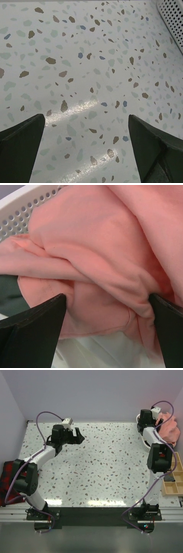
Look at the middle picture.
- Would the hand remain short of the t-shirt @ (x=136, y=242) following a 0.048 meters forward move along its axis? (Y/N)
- N
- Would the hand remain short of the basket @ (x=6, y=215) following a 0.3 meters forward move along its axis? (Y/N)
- N
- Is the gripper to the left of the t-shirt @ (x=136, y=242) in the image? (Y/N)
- Y
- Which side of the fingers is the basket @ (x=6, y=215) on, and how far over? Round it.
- Left 0.14 meters
